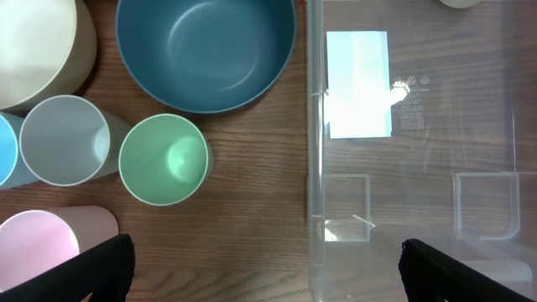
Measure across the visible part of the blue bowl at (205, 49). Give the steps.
Physical size ≈ 15.5 cm
Opposite edges: (122, 56), (289, 56)
Size in the image = 289 − 122 = 167 px
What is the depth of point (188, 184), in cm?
30.0
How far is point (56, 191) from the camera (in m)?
0.310
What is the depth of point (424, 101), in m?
0.314
